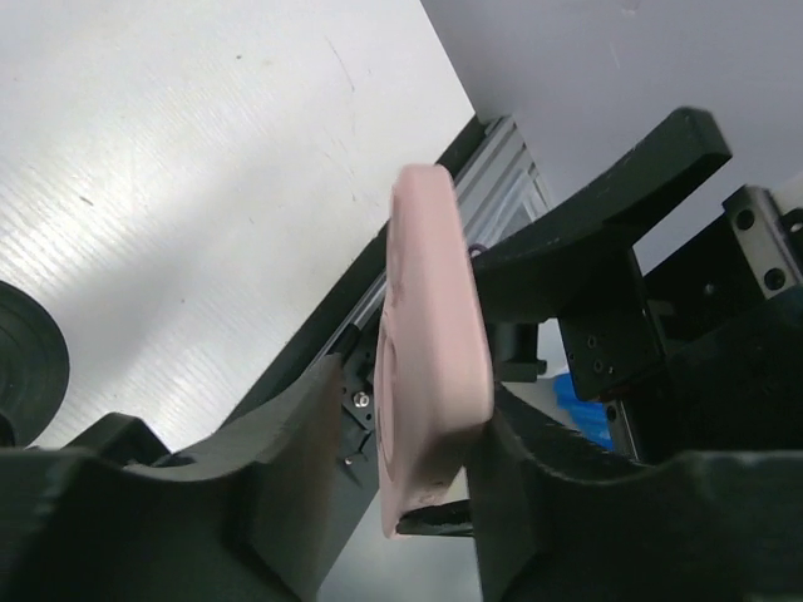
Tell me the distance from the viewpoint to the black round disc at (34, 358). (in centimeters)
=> 27.1
